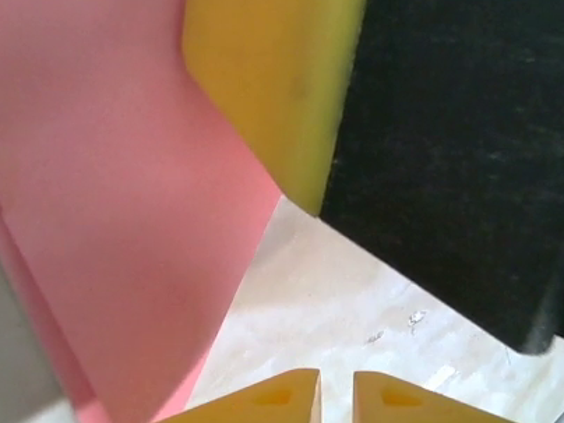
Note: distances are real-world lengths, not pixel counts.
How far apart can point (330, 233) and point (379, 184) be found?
0.204ft

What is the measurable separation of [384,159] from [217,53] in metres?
0.033

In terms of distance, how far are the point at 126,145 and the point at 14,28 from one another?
23 millimetres

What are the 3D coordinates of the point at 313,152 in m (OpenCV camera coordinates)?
(0.004, -0.007, 0.065)

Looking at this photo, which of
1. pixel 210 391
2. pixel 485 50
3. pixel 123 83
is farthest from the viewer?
pixel 210 391

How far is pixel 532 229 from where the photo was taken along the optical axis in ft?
0.182

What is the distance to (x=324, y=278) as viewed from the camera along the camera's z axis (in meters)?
0.128

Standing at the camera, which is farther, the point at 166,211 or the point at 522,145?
the point at 166,211

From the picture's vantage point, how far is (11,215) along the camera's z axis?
85 millimetres

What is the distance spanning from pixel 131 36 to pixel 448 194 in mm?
56

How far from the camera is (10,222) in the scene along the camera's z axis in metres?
0.085

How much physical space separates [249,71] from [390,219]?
0.090ft

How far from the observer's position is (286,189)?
6.8cm

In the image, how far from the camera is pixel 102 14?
3.26 inches

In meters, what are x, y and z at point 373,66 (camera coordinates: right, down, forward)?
(0.010, -0.016, 0.060)

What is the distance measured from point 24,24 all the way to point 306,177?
45 millimetres

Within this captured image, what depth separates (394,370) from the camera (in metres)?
0.157

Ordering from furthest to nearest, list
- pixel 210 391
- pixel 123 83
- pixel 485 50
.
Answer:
pixel 210 391, pixel 123 83, pixel 485 50

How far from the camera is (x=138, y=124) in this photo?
0.091 meters

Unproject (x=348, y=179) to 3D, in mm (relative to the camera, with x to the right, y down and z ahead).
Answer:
(8, -4, 65)

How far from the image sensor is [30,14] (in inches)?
3.05

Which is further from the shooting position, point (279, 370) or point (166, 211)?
point (279, 370)

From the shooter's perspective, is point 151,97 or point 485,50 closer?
point 485,50
